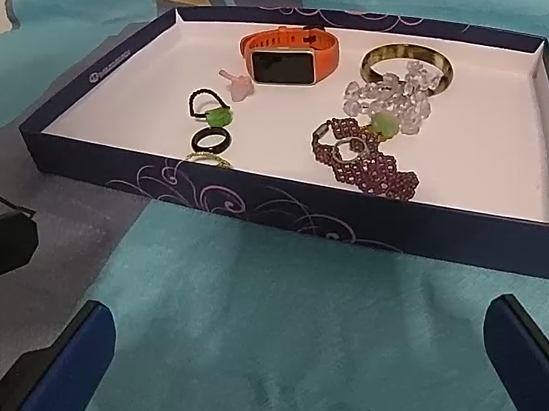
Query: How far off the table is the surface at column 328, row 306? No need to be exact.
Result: 0 mm
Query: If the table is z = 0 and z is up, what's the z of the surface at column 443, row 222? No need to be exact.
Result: 23 mm
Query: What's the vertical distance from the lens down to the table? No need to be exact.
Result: 151 mm
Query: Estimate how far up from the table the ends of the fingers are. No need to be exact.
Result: 38 mm
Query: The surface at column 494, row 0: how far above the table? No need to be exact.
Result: 27 mm
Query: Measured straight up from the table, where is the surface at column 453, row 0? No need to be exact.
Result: 22 mm
